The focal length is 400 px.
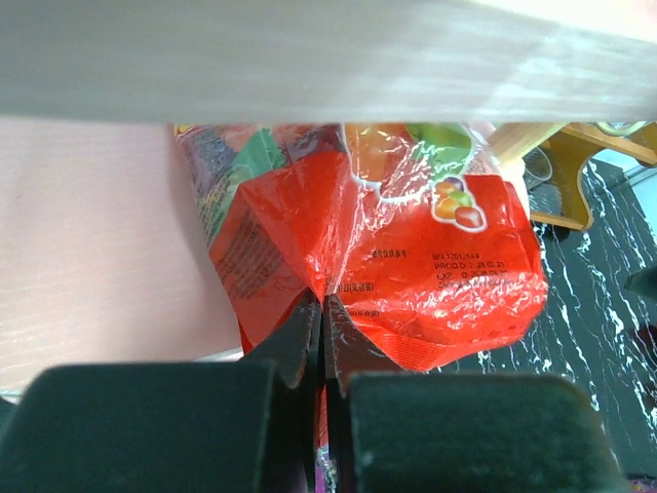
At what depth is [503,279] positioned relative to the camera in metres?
0.163

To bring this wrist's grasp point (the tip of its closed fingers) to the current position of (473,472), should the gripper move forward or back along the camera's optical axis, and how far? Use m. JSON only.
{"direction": "back", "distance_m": 0.113}

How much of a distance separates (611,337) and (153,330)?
654mm

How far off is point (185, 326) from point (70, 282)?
0.092 meters

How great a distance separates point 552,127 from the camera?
11.00 inches

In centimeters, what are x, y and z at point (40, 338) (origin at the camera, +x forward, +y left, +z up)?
(28.4, 20.8, -6.3)

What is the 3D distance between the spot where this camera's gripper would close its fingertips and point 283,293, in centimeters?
1.9

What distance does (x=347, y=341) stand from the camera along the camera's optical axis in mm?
98

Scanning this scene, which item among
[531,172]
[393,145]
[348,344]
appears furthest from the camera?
[531,172]

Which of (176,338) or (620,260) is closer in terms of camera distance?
(176,338)

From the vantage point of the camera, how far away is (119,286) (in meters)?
0.320

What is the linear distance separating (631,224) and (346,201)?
2.935 ft

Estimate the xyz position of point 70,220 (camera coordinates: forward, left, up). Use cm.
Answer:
(31.8, 20.8, 2.4)

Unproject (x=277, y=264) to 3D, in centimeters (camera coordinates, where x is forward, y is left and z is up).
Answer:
(13.7, 1.8, -0.5)

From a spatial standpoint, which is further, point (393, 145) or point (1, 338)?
point (1, 338)

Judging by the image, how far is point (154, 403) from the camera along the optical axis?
32mm

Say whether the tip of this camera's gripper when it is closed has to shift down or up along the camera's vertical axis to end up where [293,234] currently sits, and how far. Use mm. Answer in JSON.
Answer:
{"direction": "up", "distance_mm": 24}

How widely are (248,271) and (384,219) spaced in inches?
2.18

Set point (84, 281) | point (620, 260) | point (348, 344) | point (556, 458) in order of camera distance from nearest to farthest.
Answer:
point (556, 458) → point (348, 344) → point (84, 281) → point (620, 260)

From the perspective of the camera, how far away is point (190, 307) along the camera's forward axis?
0.335 metres

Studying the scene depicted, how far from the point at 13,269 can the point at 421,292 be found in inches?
11.76

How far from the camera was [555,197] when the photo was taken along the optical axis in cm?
70.1

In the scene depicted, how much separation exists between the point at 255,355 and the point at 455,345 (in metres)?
0.097

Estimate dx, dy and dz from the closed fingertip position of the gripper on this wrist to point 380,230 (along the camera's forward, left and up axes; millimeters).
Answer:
(2, -21, 27)

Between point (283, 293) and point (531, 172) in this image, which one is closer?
point (283, 293)

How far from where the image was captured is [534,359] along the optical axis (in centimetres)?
52.3

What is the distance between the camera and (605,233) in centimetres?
73.8
